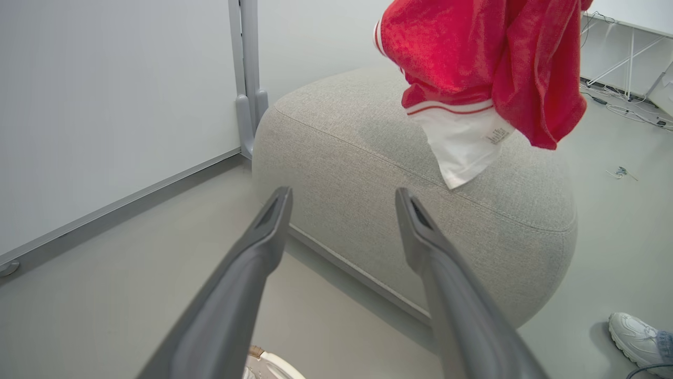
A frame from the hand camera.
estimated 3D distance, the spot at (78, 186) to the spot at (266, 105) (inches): 19.3
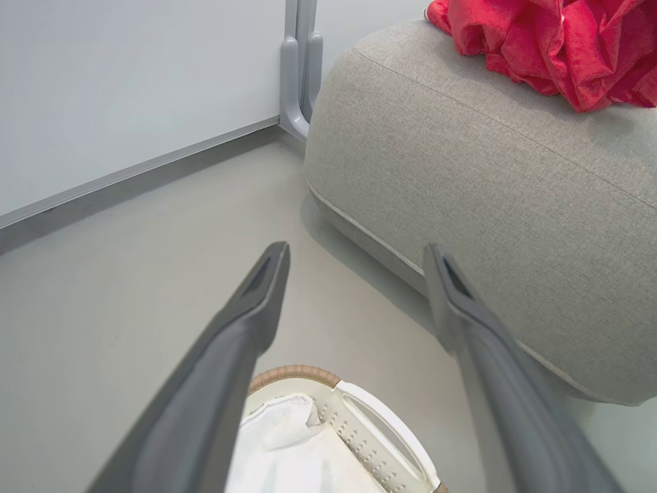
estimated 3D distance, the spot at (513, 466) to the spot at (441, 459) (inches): 17.8
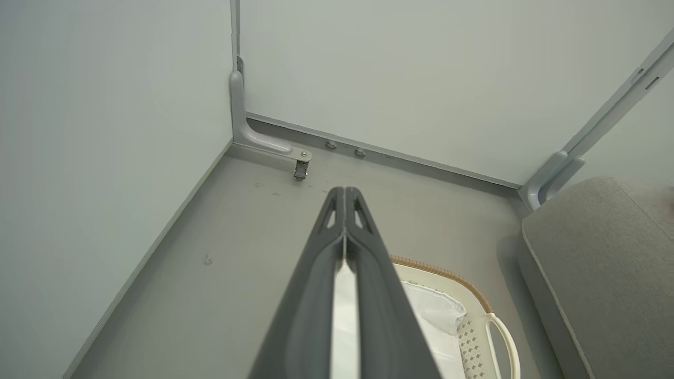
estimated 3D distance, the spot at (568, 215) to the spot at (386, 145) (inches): 18.6
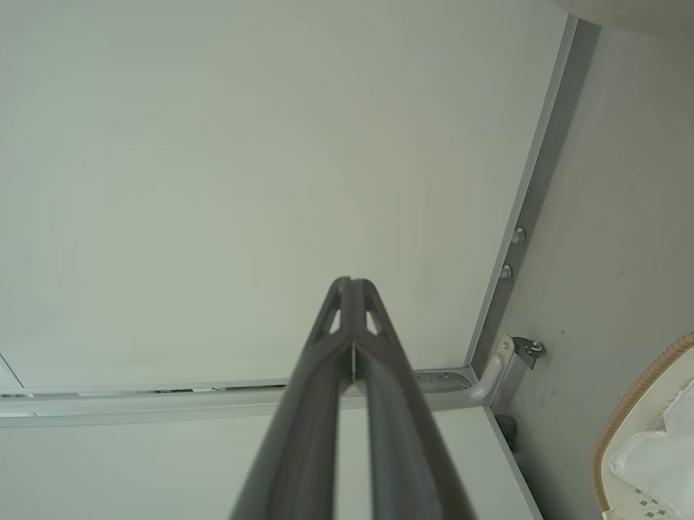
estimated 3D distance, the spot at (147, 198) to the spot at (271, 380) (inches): 21.5
